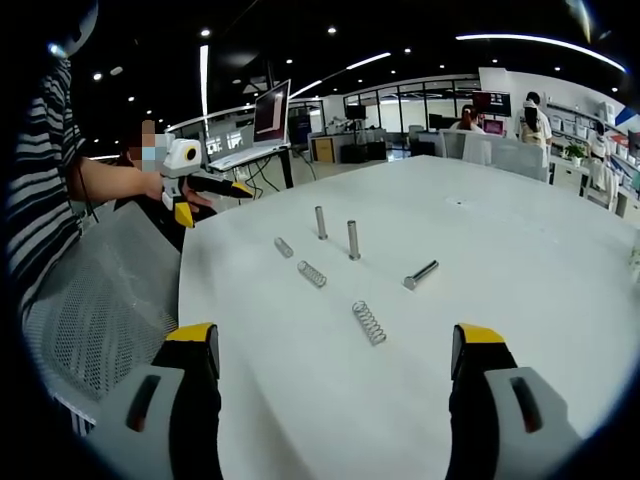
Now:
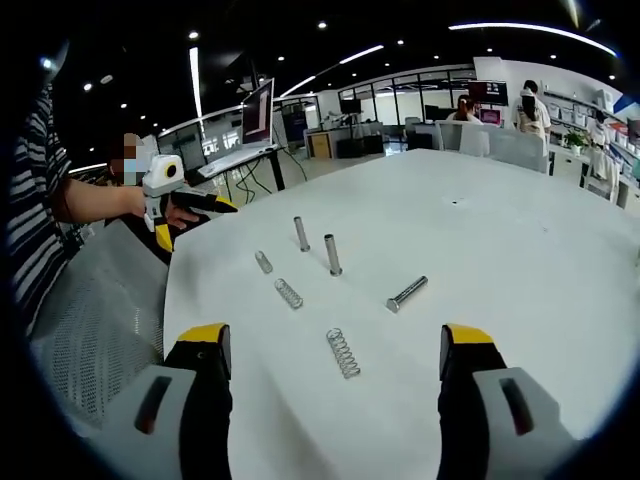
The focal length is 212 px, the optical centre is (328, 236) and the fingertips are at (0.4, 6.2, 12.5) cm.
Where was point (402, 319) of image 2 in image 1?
[418, 297]
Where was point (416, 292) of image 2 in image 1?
[429, 274]
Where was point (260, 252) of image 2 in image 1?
[279, 238]
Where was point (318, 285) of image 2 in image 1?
[339, 267]
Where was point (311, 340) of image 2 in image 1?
[335, 315]
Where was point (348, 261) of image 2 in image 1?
[365, 248]
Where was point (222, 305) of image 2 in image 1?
[240, 288]
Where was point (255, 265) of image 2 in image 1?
[275, 250]
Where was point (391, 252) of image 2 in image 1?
[404, 242]
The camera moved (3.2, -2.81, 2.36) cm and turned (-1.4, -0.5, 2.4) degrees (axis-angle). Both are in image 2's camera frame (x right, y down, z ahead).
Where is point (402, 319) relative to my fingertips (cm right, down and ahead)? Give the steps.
Match in image 1: (418, 297)
Lens distortion: too large to triangulate
Estimated depth ~ 20.0 cm
Right of the camera ~ 7.7 cm
Down from the camera ~ 8.7 cm
From the fingertips = (right, down, depth) - fingertips = (7.7, 8.7, 20.0) - (0.4, 6.2, 12.5) = (7.3, 2.5, 7.5) cm
Between the fingers? no
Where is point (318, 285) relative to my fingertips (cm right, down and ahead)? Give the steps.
Match in image 1: (339, 267)
Lens distortion: small
Without the rotation = (339, 267) rotated by (1.4, 0.5, -2.4) degrees = (342, 261)
Shift in x = 342 - 318 = 24 px
Pixels from centre = 342 - 328 = 14 px
Depth = (focal length * move right - pixels from centre * move ahead) / shift = (212 * 3.2 - 14 * 2.36) / 24 = (678.4 - 33.04) / 24 = 645.36 / 24 = 26.9 cm
Right of the camera ~ -1.3 cm
Down from the camera ~ 6.4 cm
From the fingertips = (right, down, depth) - fingertips = (-1.3, 6.4, 26.9) - (0.4, 6.2, 12.5) = (-1.7, 0.2, 14.4) cm
Between the fingers? no
